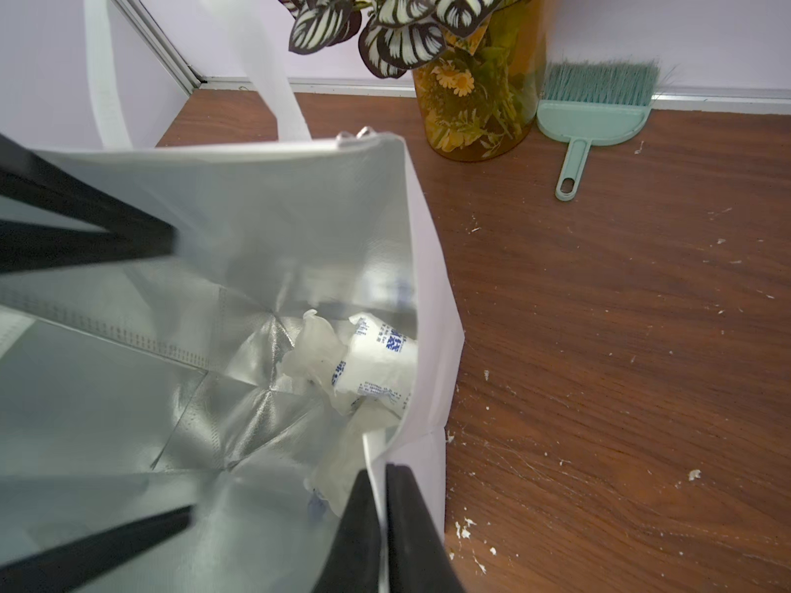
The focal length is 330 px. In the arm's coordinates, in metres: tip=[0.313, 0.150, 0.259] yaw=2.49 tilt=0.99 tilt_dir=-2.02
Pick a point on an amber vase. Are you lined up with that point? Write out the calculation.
Amber vase: at (478, 87)
Spot straight below the gripper: (448, 491)
Gap right in the picture ≈ 0.075 m
Gap up in the picture ≈ 0.349 m
Picture right, in the arm's axes = (cos(yaw), sin(yaw)) = (cos(2.49), sin(2.49)) = (-0.795, 0.606)
Picture up, in the arm's axes = (-sin(yaw), cos(yaw)) = (-0.606, -0.795)
Move = gap right × picture right + gap up × picture up = 0.075 × (-0.795, 0.606) + 0.349 × (-0.606, -0.795) = (-0.271, -0.232) m
New position = tip + move = (0.313, 0.150) + (-0.271, -0.232) = (0.042, -0.082) m
Length of the move = √((-0.271)² + (-0.232)²) = 0.357 m
Lined up (within 0.02 m)? 0.357 ≥ 0.02, so no
